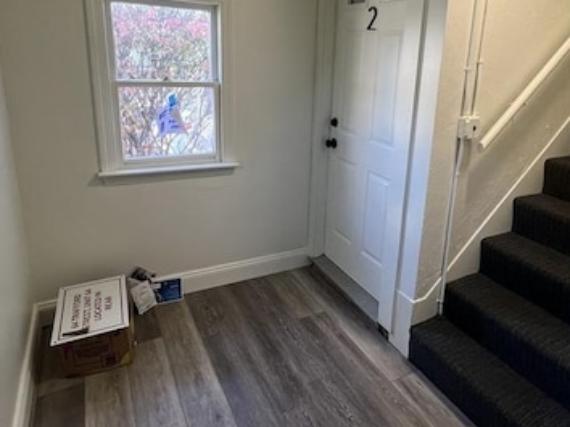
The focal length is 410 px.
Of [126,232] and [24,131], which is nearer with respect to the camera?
[24,131]

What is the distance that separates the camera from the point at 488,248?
80.7 inches

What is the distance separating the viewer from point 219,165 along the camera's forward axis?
255 cm

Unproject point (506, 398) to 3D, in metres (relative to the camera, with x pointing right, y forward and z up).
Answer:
(0.91, 1.64, -0.74)

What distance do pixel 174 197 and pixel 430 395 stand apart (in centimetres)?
175

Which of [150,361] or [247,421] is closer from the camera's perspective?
[247,421]

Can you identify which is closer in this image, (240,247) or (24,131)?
(24,131)

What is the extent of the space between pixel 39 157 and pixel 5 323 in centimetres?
86

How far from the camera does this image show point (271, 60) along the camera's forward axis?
245 centimetres

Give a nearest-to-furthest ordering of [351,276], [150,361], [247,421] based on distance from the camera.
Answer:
[247,421] < [150,361] < [351,276]

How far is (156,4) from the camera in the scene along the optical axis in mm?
2179

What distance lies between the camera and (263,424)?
6.10ft

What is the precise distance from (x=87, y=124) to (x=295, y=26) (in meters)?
1.30

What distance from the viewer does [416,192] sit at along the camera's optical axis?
6.25ft

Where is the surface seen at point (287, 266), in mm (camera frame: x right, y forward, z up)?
(41, 3009, -359)

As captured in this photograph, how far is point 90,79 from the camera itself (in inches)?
84.9

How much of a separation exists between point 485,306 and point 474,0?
140 centimetres

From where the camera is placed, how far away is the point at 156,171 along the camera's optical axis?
7.98 feet

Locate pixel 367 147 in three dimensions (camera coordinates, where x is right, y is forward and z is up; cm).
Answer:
(49, 228, 39)

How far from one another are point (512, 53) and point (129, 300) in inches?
96.1

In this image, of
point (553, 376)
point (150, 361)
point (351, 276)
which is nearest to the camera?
point (553, 376)

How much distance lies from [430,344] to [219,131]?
1.67 m

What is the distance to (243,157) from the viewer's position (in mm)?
2617
